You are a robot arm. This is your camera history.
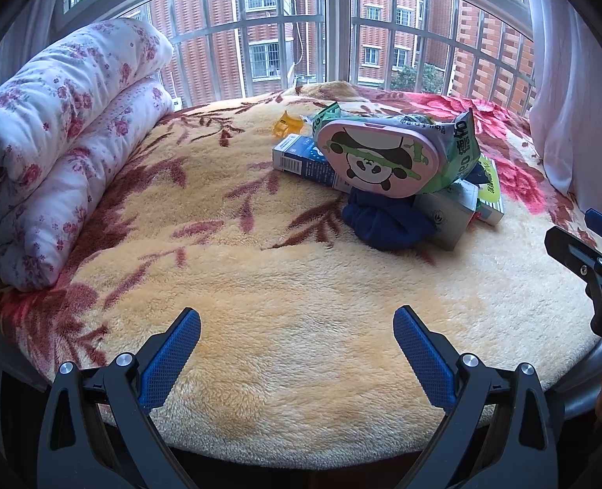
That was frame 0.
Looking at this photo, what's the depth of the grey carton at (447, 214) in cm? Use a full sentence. Measured from the camera, the grey carton at (447, 214) is 20.4 centimetres away.
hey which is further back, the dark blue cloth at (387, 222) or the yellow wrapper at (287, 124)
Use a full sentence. Of the two, the dark blue cloth at (387, 222) and the yellow wrapper at (287, 124), the farther is the yellow wrapper.
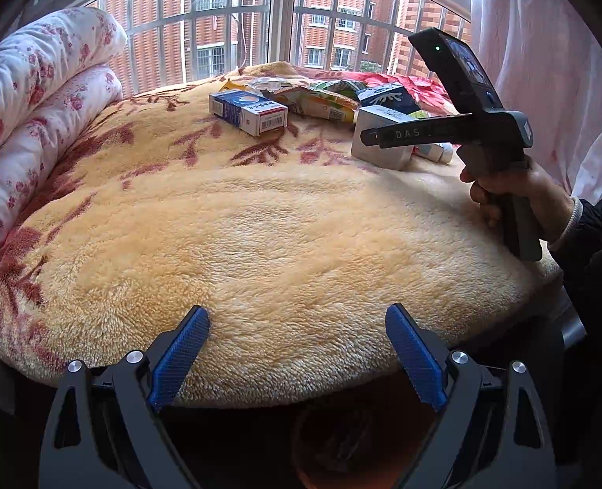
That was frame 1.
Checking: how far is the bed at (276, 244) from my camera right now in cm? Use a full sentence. Looking through the camera, the bed at (276, 244) is about 14.4 centimetres away.
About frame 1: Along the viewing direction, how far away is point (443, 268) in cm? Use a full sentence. The distance between the lens and point (443, 268) is 13.8 centimetres.
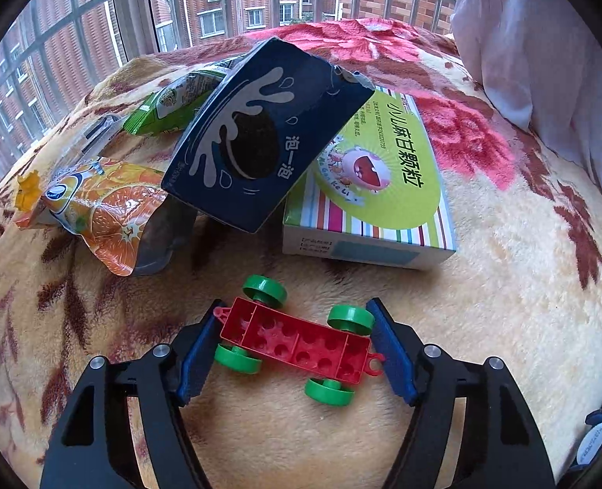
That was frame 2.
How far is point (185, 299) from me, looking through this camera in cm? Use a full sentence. Relative to the camera, point (185, 299) sits at a depth of 10.9 centimetres.
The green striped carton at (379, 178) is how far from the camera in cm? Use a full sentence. The green striped carton at (379, 178) lies at roughly 11.4 centimetres from the camera.
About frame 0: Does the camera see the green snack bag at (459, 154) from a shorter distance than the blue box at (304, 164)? yes
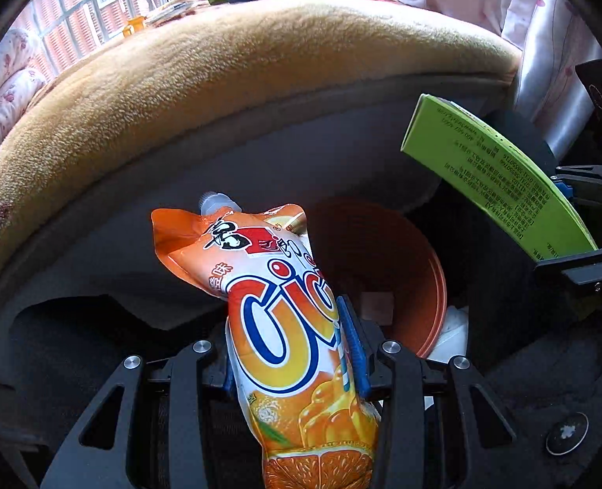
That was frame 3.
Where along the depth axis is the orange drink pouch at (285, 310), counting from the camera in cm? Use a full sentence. Seen from the camera, the orange drink pouch at (285, 310) lies at a depth of 7.4 centimetres.
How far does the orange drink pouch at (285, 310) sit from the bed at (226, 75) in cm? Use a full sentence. The direct distance between the bed at (226, 75) and the orange drink pouch at (285, 310) works out to 11.5 centimetres.
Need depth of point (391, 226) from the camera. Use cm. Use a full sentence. From the lens, point (391, 226) is about 32.0 centimetres away.
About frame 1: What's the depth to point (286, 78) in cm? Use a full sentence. From where the picture was taken, point (286, 78) is about 48.9 centimetres away.
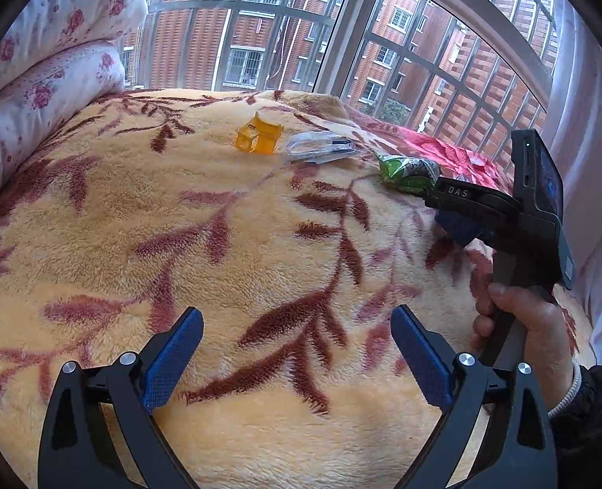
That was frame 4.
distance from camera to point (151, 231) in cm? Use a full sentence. Looking through the camera, point (151, 231) is about 14.0 centimetres away.
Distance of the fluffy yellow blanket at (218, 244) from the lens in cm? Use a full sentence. Relative to the camera, the fluffy yellow blanket at (218, 244) sits at a depth of 15.2 centimetres.
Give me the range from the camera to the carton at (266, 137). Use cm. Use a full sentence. The carton at (266, 137) lies at roughly 23.5 centimetres from the camera.
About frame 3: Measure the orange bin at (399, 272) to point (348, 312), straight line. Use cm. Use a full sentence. distance from the orange bin at (399, 272) to point (348, 312) is roughly 29.7 centimetres
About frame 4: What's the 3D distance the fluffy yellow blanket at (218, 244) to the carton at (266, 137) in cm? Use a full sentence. As the crow flies, the fluffy yellow blanket at (218, 244) to the carton at (266, 137) is 14.2 centimetres.
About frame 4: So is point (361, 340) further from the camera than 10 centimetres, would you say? yes
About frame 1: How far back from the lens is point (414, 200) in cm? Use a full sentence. Point (414, 200) appears at a camera distance of 18.3 centimetres.
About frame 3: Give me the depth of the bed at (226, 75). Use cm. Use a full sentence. The estimated depth of the bed at (226, 75) from the camera is 9.8 centimetres.
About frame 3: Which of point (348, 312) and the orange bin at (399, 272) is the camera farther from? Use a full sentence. Of point (348, 312) and the orange bin at (399, 272), the more remote from the camera is the orange bin at (399, 272).
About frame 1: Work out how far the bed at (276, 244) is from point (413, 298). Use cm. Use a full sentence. The distance from the bed at (276, 244) to point (413, 298) is 8.8 centimetres.
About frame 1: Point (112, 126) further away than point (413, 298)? yes
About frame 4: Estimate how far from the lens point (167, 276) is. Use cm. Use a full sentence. Looking through the camera, point (167, 276) is about 12.8 centimetres away.
